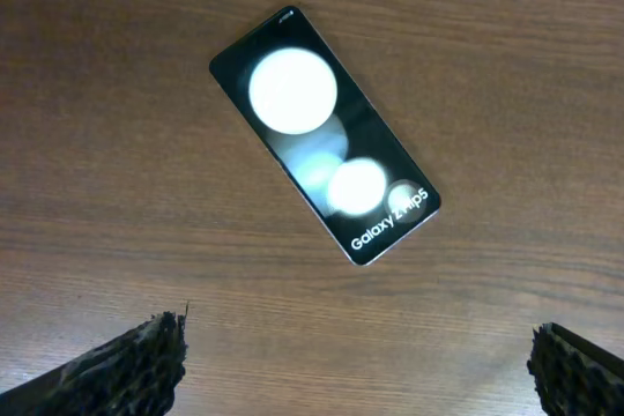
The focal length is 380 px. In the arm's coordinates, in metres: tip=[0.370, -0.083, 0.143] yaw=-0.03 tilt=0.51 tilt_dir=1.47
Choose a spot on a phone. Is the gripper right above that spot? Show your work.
Phone: at (287, 82)
Going straight down, the gripper lands at: (355, 272)
Error right in the image ≈ -0.046 m
Error up in the image ≈ 0.123 m
Image right, in the arm's axes = (cos(yaw), sin(yaw)) = (cos(-0.03), sin(-0.03)) = (1.000, -0.030)
Image up, in the arm's axes = (-sin(yaw), cos(yaw)) = (0.030, 1.000)
Move = error right · image right + error up · image up = -0.046 · (1.000, -0.030) + 0.123 · (0.030, 1.000) = (-0.042, 0.124) m
New position = tip + move = (0.370, -0.083) + (-0.042, 0.124) = (0.328, 0.041) m
Length of the move = √((-0.042)² + 0.124²) = 0.131 m
Lined up (within 0.02 m)? 0.131 ≥ 0.02, so no
